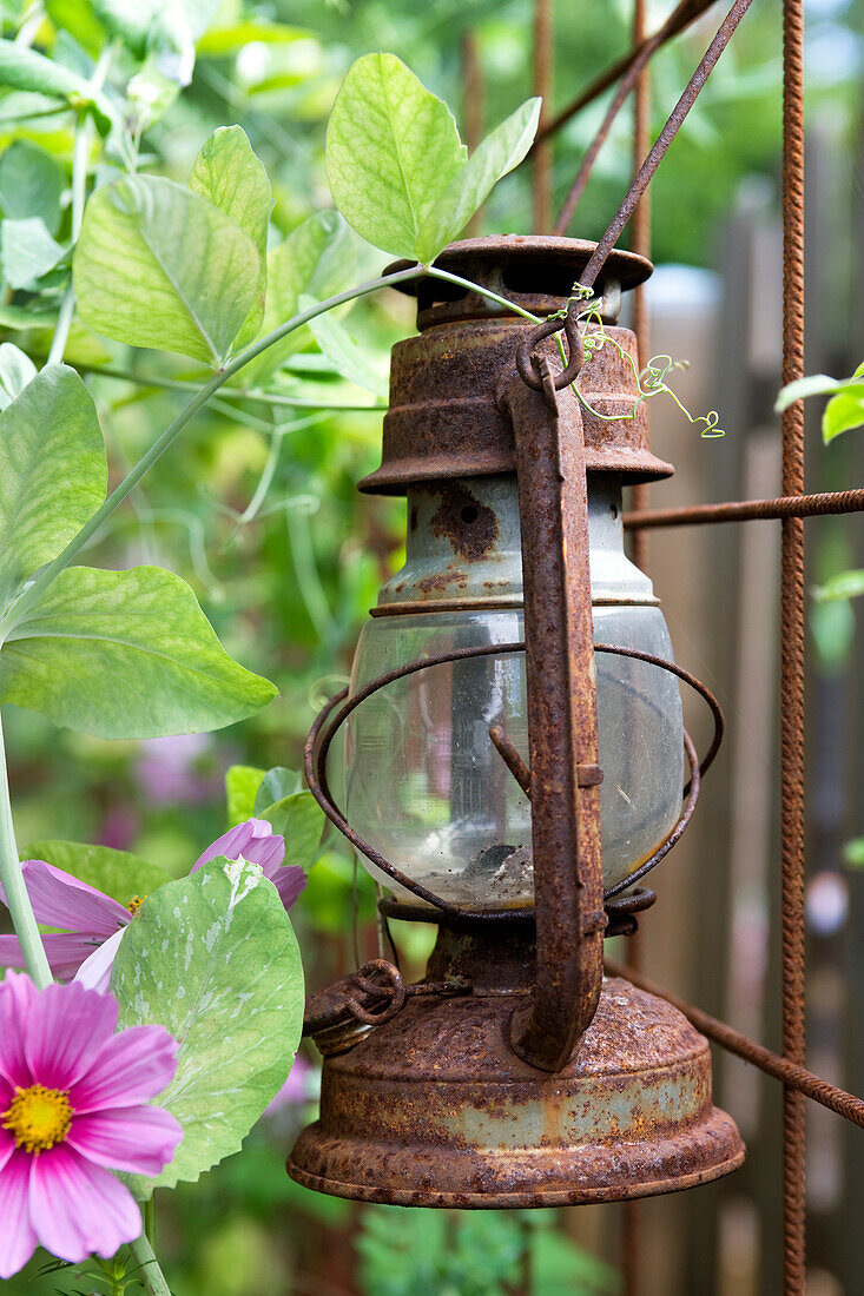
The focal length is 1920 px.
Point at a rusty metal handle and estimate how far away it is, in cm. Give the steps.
Location: (558, 721)
Edges: (548, 363), (564, 1063)
Apparent size = √((564 - 548)² + (1063 - 363)²) = 700 px
True size ≈ 16.5 cm
Depth = focal length × true size / apparent size = 1920 × 16.5 / 700 = 45.3 cm
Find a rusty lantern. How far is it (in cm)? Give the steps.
Location: (508, 780)
Edges: (508, 1202), (515, 243)
Apparent size = √((515 - 508)² + (1202 - 243)²) = 959 px
True size ≈ 25.0 cm
Depth = focal length × true size / apparent size = 1920 × 25.0 / 959 = 50.1 cm
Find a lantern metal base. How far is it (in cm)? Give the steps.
Location: (514, 1111)
Edges: (304, 1130), (720, 1111)
Apparent size = √((720 - 304)² + (1130 - 1111)²) = 416 px
True size ≈ 10.4 cm
Depth = focal length × true size / apparent size = 1920 × 10.4 / 416 = 48.0 cm
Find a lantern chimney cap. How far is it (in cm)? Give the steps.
Location: (518, 276)
Edges: (401, 286), (650, 263)
Apparent size = √((650 - 401)² + (286 - 263)²) = 250 px
True size ≈ 6.7 cm
Depth = focal length × true size / apparent size = 1920 × 6.7 / 250 = 51.5 cm
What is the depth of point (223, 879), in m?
0.458
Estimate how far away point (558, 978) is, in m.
0.449
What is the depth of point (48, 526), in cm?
47.5
